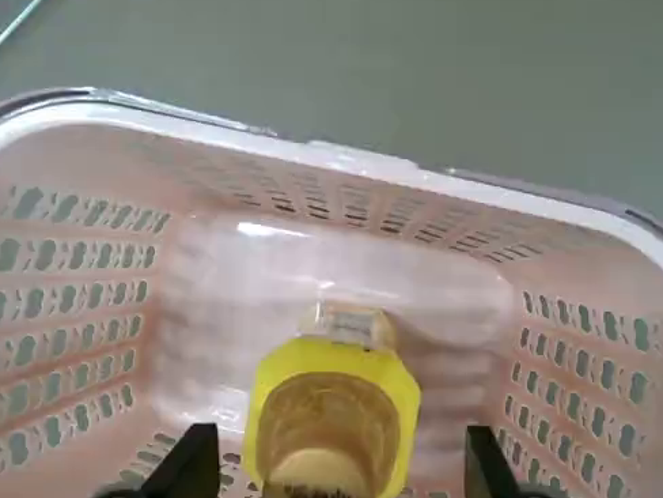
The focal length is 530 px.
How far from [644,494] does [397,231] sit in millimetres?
187

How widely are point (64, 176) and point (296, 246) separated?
157mm

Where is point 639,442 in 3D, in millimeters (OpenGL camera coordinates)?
(124, -78, -200)

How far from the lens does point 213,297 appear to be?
0.35m

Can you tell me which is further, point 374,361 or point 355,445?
point 374,361

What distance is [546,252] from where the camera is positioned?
0.24 metres

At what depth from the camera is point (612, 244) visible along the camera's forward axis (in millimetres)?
187

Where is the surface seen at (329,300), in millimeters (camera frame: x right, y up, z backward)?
(-1, -34, -351)

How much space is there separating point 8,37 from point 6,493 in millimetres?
289

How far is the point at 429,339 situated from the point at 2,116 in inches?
10.24

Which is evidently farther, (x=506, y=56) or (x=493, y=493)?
(x=506, y=56)

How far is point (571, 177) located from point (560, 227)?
0.18 meters

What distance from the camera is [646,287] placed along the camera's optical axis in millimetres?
192

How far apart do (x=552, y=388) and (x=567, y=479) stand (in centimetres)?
4.9

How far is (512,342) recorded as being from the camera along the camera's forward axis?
333 millimetres

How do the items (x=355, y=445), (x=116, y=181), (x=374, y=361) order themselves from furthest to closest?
(x=116, y=181)
(x=374, y=361)
(x=355, y=445)

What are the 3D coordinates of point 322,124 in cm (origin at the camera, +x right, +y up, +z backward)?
(-0.5, 8.3, -35.8)

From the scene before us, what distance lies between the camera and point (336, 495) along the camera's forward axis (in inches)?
5.20

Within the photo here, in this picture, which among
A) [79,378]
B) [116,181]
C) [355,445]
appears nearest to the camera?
[355,445]

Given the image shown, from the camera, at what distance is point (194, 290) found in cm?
35.5

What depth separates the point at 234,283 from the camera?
1.161 feet

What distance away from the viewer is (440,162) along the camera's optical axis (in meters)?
0.35

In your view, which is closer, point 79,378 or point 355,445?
point 355,445
